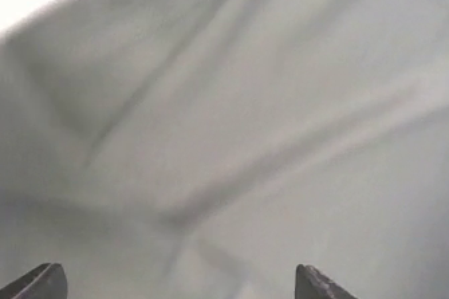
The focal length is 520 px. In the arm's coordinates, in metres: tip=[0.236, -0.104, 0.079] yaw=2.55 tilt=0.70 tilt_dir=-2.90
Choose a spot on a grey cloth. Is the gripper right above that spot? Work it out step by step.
Grey cloth: pixel (283, 83)
Spot straight below the gripper: (92, 194)
Error right in the image ≈ 0.093 m
Error up in the image ≈ 0.037 m
Image right, in the arm's axes = (cos(yaw), sin(yaw)) = (cos(2.55), sin(2.55)) = (-0.830, 0.558)
Image up, in the arm's axes = (-sin(yaw), cos(yaw)) = (-0.558, -0.830)
Move = error right · image right + error up · image up = 0.093 · (-0.830, 0.558) + 0.037 · (-0.558, -0.830) = (-0.098, 0.021) m
New position = tip + move = (0.236, -0.104) + (-0.098, 0.021) = (0.138, -0.083) m
Distance to move = √((-0.098)² + 0.021²) = 0.100 m
Lined up (within 0.02 m)? 0.100 ≥ 0.02, so no
